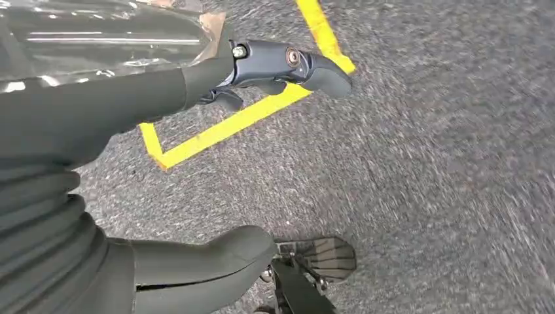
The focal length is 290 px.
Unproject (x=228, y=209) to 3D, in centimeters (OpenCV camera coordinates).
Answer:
(-11.3, 11.8, 67.2)

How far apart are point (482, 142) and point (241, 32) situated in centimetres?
58.7

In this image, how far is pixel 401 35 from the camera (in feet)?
2.011

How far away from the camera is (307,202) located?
24.85 inches

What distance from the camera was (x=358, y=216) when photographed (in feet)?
1.981

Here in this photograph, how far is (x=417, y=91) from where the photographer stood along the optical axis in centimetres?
59.6

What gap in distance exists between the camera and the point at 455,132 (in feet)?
1.880

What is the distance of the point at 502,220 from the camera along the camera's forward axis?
0.541 m

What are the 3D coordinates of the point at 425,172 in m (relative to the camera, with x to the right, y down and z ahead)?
(0.306, 0.027, 0.580)

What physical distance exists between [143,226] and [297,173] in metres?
0.418

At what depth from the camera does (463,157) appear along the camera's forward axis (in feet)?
1.855

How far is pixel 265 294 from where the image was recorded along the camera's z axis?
2.093ft

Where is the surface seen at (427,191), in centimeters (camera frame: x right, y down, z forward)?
(30.8, 6.6, 57.6)

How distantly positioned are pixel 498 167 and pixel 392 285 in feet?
1.029

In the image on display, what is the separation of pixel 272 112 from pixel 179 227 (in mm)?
364

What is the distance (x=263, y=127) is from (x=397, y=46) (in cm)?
34.3

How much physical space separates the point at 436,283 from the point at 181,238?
1.865 ft

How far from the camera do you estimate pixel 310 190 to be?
2.074ft
